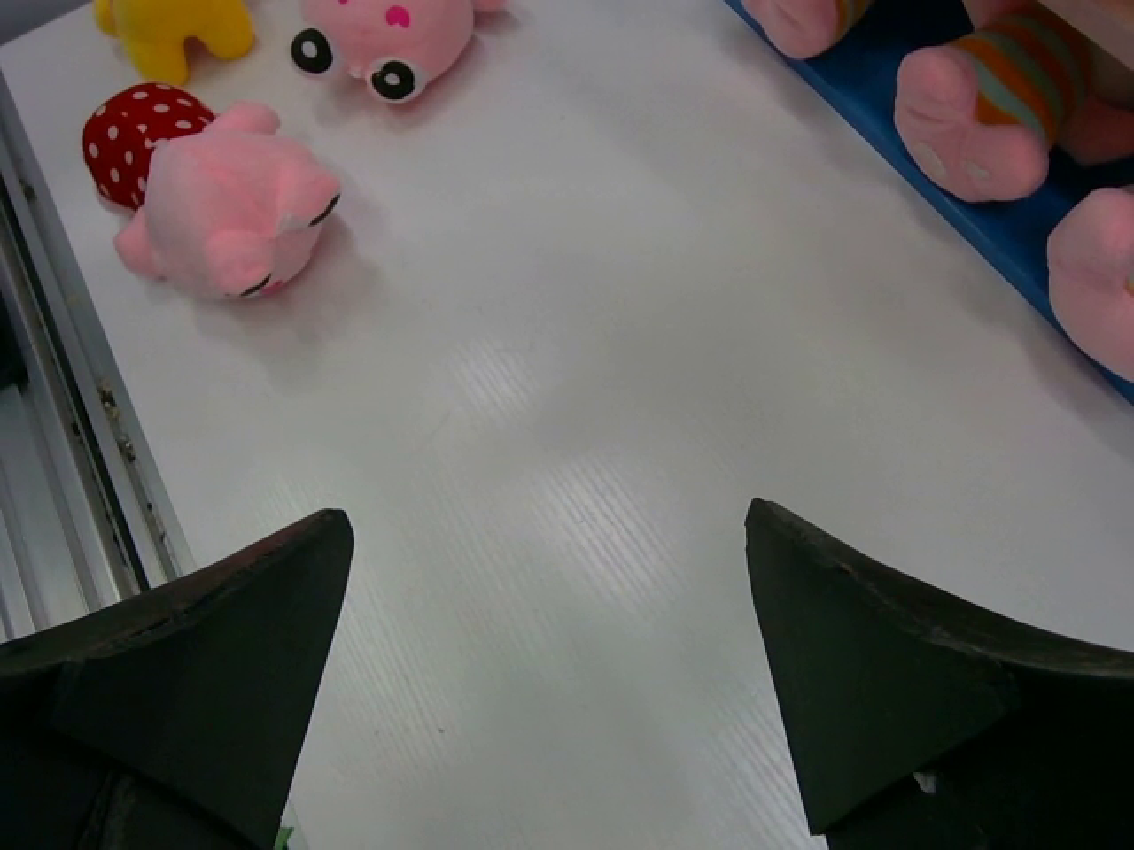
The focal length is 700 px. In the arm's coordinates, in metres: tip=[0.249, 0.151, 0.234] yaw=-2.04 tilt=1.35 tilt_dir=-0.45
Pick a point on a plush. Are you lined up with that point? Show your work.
Plush: pixel (399, 45)
Where the gripper would land if it went straight down: (601, 668)
Error right in the image: about -0.120 m
Error up in the image: about 0.388 m
Image right, in the arm's axes = (cos(yaw), sin(yaw)) = (cos(-2.04), sin(-2.04)) = (-0.452, -0.892)
Image up, in the arm's axes = (-sin(yaw), cos(yaw)) = (0.892, -0.452)
Move = error right * image right + error up * image up = -0.120 * (-0.452, -0.892) + 0.388 * (0.892, -0.452) = (0.400, -0.068) m
Target = tip + move = (0.249, 0.151) + (0.400, -0.068) = (0.649, 0.083) m
Length of the move = sqrt(0.400^2 + (-0.068)^2) = 0.406 m
Lined up (within 0.02 m)? 0.406 >= 0.02, so no
